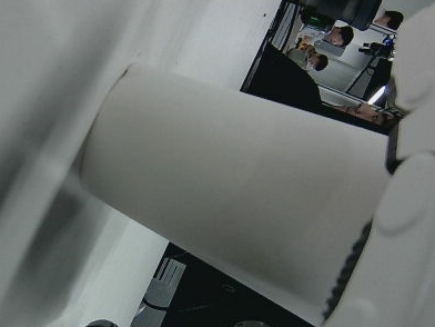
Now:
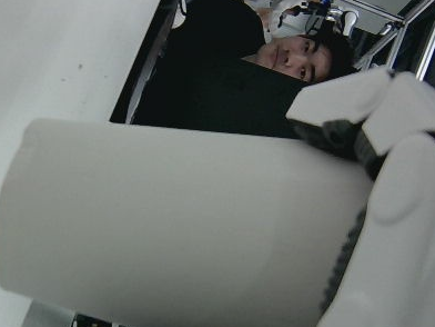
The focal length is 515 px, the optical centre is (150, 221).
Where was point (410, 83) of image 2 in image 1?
moved
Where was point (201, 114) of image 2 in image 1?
hidden
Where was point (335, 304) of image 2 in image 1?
on the gripper
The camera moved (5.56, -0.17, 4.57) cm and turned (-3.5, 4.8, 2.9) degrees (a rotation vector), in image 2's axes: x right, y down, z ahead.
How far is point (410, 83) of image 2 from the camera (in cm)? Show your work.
Match in image 1: it moved, so can't triangulate
Estimated depth ≈ 11.0 cm
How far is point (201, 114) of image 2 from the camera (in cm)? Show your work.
Match in image 1: hidden, so can't triangulate
Estimated depth ≈ 71.0 cm
